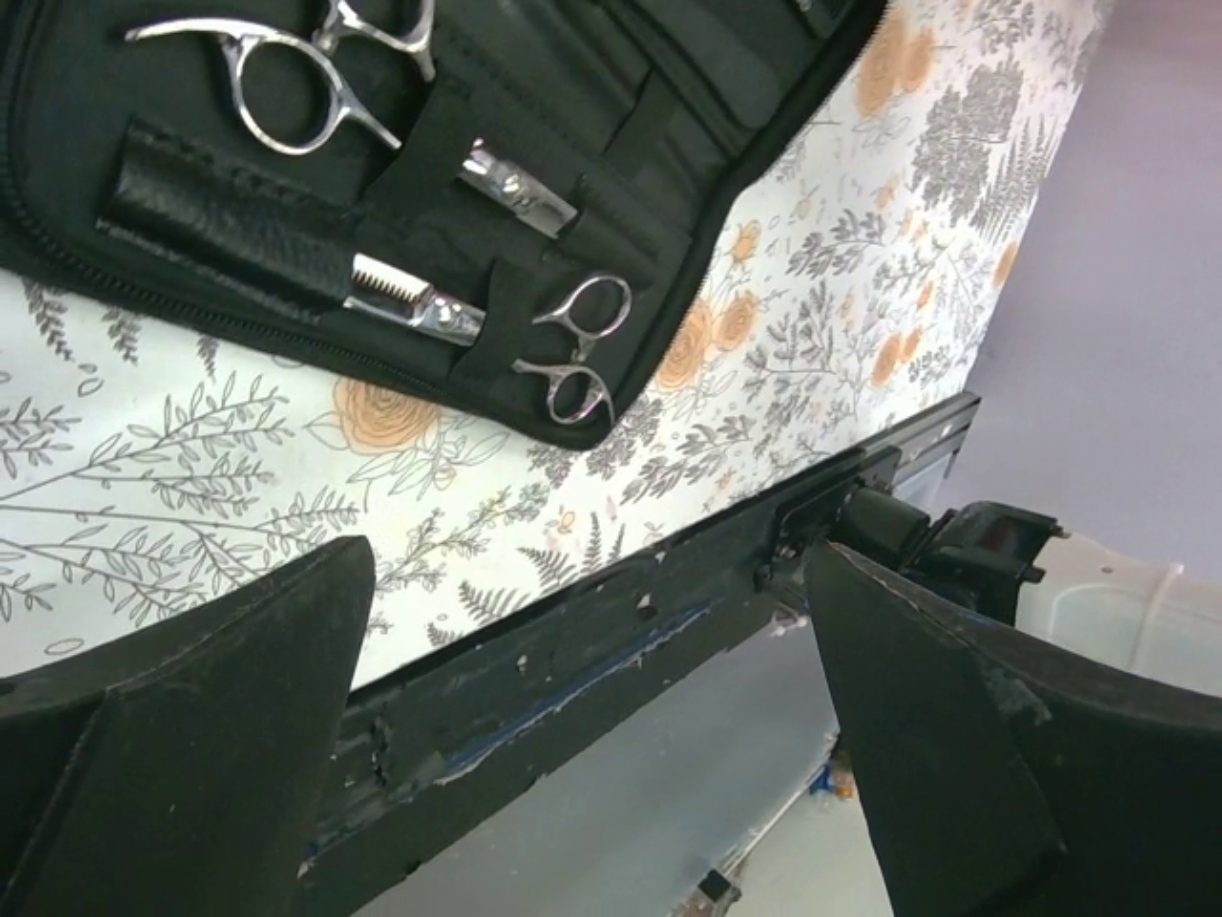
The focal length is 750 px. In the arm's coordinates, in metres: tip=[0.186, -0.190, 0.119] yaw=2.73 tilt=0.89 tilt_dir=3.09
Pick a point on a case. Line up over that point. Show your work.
Case: at (646, 109)
Where the gripper would land: (312, 391)
Offset right in the image: about 0.124 m
Offset up in the image: about 0.058 m
Image right, in the arm's axes = (cos(yaw), sin(yaw)) = (cos(2.73), sin(2.73)) = (-0.916, 0.400)
Image up, in the arm's axes = (-sin(yaw), cos(yaw)) = (-0.400, -0.916)
Move = offset right * image right + offset up * image up = 0.124 * (-0.916, 0.400) + 0.058 * (-0.400, -0.916) = (-0.137, -0.004) m
Target = tip + move = (0.186, -0.190) + (-0.137, -0.004) = (0.049, -0.194) m
Distance to move = sqrt((-0.137)^2 + (-0.004)^2) = 0.137 m
Lined up already (within 0.02 m)? 0.137 >= 0.02, so no
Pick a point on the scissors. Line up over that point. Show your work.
Scissors: at (239, 37)
Where the gripper would land: (312, 391)
Offset right in the image: about -0.005 m
Offset up in the image: about 0.086 m
Image right, in the arm's axes = (cos(yaw), sin(yaw)) = (cos(2.73), sin(2.73)) = (-0.916, 0.400)
Image up, in the arm's axes = (-sin(yaw), cos(yaw)) = (-0.400, -0.916)
Move = offset right * image right + offset up * image up = -0.005 * (-0.916, 0.400) + 0.086 * (-0.400, -0.916) = (-0.030, -0.081) m
Target = tip + move = (0.186, -0.190) + (-0.030, -0.081) = (0.156, -0.271) m
Distance to move = sqrt((-0.030)^2 + (-0.081)^2) = 0.086 m
Lined up already (within 0.02 m)? 0.086 >= 0.02, so no
